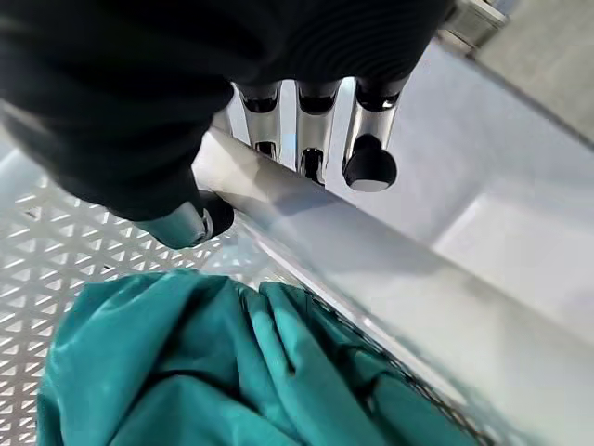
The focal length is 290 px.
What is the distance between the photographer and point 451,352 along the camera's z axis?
0.07m

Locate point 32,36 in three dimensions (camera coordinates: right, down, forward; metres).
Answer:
(-0.031, -0.025, 0.036)

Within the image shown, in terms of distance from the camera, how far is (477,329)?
71 mm

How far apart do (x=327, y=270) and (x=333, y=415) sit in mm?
40

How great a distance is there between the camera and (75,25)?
0.120 feet

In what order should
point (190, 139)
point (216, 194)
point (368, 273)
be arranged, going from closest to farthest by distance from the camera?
point (190, 139)
point (368, 273)
point (216, 194)

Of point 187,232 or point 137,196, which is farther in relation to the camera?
point 187,232

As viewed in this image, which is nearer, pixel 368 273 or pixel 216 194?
pixel 368 273

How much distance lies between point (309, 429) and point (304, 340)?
0.03 m

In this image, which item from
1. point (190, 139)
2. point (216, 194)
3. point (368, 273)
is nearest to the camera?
point (190, 139)

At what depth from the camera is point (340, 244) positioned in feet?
0.29

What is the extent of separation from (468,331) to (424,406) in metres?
0.04

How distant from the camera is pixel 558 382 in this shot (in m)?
0.06

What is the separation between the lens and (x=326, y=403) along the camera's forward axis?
0.08 metres

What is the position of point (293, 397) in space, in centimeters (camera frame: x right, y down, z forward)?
(0.3, 4.7, 8.6)

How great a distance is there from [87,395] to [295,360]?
2.84 inches

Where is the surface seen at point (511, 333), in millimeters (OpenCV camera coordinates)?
(54, 23, 70)

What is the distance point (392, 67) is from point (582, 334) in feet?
0.89

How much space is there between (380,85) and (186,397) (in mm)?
115

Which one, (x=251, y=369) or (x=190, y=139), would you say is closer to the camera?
(x=190, y=139)

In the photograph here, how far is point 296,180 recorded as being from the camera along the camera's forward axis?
10.0 centimetres

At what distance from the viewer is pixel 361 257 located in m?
0.08

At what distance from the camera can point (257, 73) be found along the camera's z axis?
0.204ft
